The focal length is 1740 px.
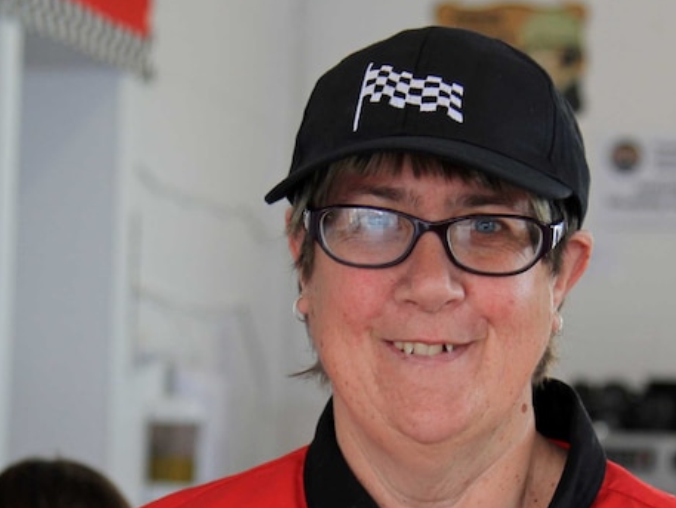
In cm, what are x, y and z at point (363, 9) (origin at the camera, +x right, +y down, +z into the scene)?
(9, -85, 610)

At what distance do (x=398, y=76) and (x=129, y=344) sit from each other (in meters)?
3.29

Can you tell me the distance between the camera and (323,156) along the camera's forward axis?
1.36m

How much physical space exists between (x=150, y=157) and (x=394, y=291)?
3.40 meters

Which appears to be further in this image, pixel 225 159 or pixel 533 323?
pixel 225 159

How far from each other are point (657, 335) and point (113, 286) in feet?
6.99

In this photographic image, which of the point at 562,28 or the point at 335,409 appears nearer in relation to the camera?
the point at 335,409

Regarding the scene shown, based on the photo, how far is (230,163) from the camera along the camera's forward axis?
540 centimetres

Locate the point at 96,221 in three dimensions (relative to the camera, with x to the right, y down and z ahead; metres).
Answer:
(-0.62, -0.08, 4.47)

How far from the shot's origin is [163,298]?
15.9 ft

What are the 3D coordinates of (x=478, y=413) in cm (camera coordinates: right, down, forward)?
(11, 13, 140)

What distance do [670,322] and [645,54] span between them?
0.90 metres

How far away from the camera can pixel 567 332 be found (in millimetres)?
5642

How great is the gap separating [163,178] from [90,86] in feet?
1.44

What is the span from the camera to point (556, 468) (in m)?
1.49

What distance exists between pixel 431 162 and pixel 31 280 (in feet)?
10.7

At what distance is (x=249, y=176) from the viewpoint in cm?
561

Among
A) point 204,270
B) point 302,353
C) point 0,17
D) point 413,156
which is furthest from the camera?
point 302,353

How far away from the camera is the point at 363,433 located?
1.45 m

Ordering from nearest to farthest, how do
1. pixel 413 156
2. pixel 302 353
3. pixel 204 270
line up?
pixel 413 156, pixel 204 270, pixel 302 353

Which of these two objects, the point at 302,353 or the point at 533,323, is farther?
the point at 302,353

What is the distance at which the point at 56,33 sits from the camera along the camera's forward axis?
157 inches

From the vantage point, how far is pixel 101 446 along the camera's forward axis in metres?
4.41
